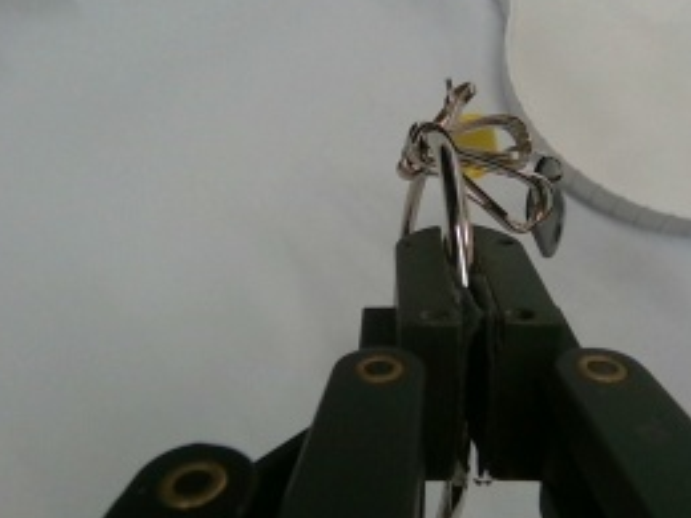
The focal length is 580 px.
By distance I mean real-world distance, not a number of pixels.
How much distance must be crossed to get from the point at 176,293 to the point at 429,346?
0.622 feet

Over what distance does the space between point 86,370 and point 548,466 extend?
0.21 m

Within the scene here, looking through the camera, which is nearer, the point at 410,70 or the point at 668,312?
the point at 668,312

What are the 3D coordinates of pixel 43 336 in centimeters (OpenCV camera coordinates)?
(-12.3, 3.2, 25.3)

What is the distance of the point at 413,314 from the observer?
8.1 centimetres

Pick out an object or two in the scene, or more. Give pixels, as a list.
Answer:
- key ring (447, 208)

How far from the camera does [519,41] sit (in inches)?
9.96

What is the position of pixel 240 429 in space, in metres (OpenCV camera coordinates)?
(-0.039, 0.065, 0.228)

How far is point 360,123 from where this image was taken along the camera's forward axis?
266 mm

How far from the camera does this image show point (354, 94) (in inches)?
10.70

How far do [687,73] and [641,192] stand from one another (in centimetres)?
6.5

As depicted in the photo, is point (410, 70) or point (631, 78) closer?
point (631, 78)

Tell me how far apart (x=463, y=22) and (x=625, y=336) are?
0.17 meters

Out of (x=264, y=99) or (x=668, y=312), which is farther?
(x=264, y=99)

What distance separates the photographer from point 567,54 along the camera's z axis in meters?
0.25

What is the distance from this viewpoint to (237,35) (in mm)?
293

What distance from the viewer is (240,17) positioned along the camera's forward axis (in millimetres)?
297

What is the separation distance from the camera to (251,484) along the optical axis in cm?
5.7
